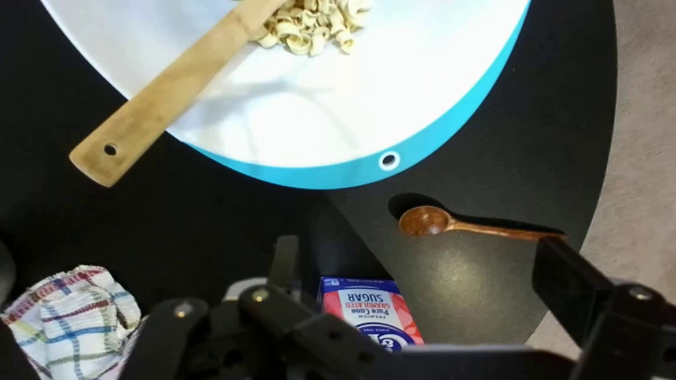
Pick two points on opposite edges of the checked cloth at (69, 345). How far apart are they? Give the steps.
Actual span ≈ 14.2 cm
Endpoints: (33, 367), (137, 306)
Span in pixels = sqrt((137 - 33)^2 + (367 - 306)^2) = 121 px
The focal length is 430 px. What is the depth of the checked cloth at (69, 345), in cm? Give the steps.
Distance from the camera = focal length * actual span / span in pixels = 430 * 14.2 / 121 = 50.5 cm
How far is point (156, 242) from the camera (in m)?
0.476
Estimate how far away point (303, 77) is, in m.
0.358
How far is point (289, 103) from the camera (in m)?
0.332
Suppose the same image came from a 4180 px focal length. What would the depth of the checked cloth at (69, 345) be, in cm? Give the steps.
Distance from the camera = focal length * actual span / span in pixels = 4180 * 14.2 / 121 = 490.5 cm
